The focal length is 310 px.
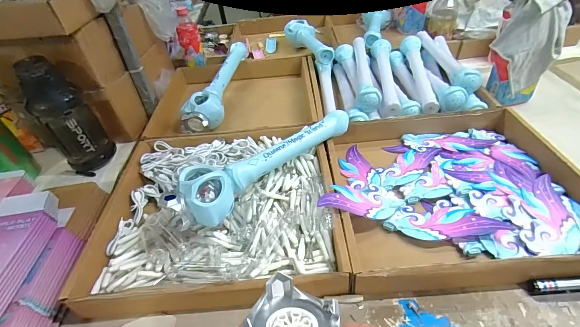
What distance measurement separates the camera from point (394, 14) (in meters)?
1.107

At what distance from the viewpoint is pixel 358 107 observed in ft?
2.221

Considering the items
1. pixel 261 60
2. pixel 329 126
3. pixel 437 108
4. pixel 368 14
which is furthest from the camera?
pixel 368 14

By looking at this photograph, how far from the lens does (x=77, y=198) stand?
528 millimetres

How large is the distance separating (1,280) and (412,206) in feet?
1.916

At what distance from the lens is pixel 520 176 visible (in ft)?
1.729

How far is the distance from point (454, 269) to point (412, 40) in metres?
0.655

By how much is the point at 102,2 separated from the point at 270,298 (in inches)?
24.97

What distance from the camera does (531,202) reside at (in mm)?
482

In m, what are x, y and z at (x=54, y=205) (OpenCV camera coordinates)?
(-0.367, 0.065, 0.484)

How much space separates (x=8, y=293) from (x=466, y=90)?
829 mm

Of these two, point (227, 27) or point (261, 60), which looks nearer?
point (261, 60)

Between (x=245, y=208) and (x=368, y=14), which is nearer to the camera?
(x=245, y=208)

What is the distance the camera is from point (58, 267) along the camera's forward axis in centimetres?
46.0

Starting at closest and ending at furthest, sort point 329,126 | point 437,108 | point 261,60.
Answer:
point 329,126
point 437,108
point 261,60

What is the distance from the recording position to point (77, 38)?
0.580 meters

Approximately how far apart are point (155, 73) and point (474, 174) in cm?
78.7

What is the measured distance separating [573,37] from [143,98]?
1.172 m

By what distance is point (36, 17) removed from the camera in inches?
20.59

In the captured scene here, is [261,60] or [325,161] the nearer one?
[325,161]

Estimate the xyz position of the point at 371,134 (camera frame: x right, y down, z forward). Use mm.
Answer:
(171, -61, 648)

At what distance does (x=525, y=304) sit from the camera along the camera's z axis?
39.9 centimetres

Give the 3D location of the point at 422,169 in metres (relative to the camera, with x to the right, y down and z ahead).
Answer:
(0.242, 0.012, 0.568)
